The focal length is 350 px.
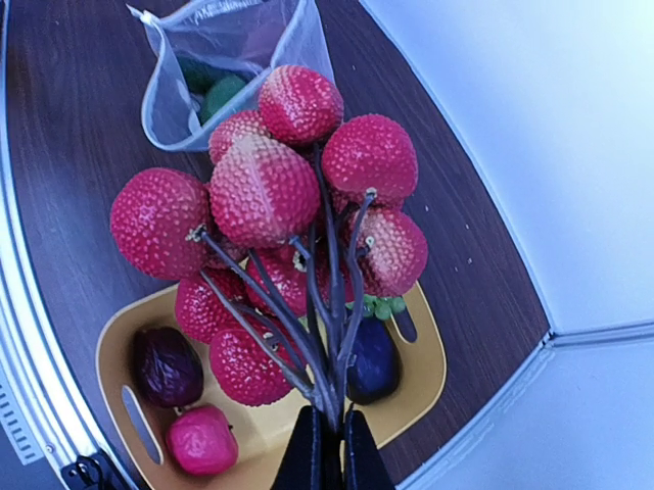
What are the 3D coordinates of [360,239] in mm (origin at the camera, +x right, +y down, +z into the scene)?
(10, -1, 126)

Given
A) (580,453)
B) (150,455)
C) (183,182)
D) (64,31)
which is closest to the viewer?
(183,182)

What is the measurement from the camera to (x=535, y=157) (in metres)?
0.517

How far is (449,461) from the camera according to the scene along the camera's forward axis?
43.1 cm

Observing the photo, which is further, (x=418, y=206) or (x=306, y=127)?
(x=418, y=206)

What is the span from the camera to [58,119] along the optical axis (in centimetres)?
35.7

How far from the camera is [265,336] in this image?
0.388 ft

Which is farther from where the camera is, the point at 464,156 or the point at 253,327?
the point at 464,156

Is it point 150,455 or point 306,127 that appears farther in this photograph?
point 150,455

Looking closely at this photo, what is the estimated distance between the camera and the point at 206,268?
0.413ft

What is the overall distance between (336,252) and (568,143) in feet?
1.768

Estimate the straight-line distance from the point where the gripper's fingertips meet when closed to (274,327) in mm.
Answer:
41

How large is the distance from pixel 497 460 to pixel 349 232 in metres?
0.480

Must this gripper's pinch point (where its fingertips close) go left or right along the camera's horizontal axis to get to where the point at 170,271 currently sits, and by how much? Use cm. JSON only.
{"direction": "left", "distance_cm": 5.7}

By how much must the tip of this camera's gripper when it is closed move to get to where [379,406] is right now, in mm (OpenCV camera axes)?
(51, 128, 264)

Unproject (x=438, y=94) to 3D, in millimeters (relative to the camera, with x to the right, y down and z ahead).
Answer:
(212, -295, 624)

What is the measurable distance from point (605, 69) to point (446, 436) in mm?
596

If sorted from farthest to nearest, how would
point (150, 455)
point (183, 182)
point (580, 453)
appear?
point (580, 453) → point (150, 455) → point (183, 182)

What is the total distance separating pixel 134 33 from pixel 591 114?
0.736m

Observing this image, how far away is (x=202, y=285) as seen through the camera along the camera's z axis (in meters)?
0.126

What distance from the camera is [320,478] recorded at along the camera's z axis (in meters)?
0.060

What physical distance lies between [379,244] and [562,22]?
533mm

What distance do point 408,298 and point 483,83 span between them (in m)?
0.432

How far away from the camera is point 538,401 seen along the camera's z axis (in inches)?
18.38

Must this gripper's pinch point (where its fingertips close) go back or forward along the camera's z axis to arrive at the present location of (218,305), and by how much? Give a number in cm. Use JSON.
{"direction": "forward", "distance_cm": 3.5}

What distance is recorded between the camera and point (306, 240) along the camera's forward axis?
11.6 centimetres

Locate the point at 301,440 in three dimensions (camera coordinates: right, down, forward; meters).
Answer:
(-0.007, 0.048, 0.075)
